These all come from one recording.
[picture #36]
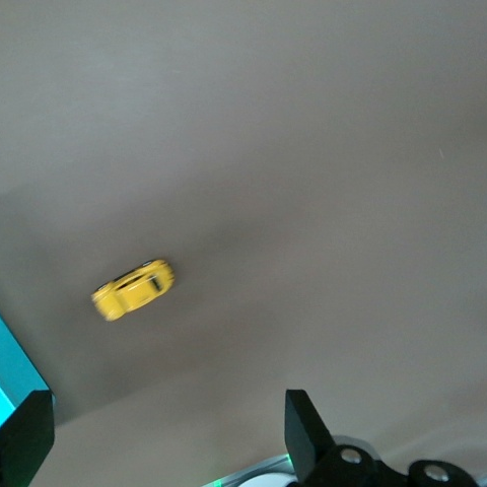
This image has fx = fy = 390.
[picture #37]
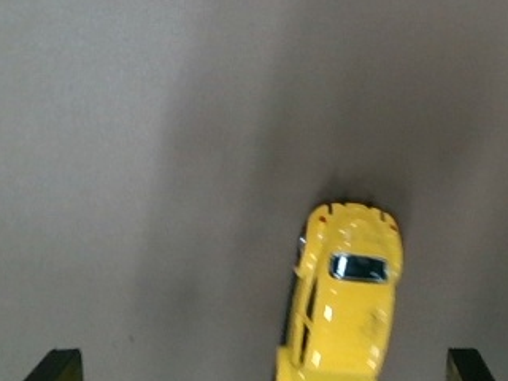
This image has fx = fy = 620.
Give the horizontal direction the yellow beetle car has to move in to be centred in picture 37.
left

